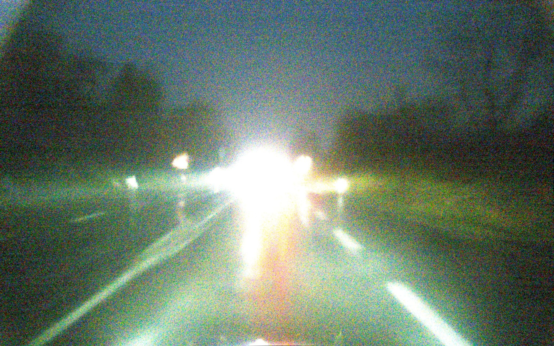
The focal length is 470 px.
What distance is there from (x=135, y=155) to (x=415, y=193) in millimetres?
32919

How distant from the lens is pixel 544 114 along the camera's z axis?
59.9ft

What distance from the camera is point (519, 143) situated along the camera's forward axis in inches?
827

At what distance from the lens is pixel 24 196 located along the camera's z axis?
23.4m

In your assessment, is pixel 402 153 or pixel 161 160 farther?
pixel 161 160

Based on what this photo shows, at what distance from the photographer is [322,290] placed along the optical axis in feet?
19.7

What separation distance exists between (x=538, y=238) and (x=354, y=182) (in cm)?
2819

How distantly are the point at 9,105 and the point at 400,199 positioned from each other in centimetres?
2283

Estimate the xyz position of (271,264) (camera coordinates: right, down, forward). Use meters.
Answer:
(-0.17, 1.44, 7.50)

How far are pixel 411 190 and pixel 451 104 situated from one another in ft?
19.6

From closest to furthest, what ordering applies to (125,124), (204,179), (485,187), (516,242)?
(516,242)
(485,187)
(125,124)
(204,179)

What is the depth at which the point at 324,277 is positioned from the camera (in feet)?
22.6

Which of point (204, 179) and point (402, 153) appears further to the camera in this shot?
point (204, 179)

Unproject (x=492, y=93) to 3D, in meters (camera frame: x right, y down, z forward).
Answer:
(11.54, -4.01, 25.50)

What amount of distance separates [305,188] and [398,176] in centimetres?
1920

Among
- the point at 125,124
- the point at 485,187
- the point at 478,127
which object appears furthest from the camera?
the point at 125,124

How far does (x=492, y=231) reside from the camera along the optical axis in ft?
44.3

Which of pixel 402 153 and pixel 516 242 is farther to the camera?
pixel 402 153

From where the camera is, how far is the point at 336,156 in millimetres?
53218

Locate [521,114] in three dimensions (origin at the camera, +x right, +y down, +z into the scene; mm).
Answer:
(10343, -2279, 20079)

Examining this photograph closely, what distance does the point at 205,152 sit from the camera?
179 ft

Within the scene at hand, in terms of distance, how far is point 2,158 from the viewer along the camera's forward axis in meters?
25.1

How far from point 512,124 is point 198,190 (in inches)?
1534
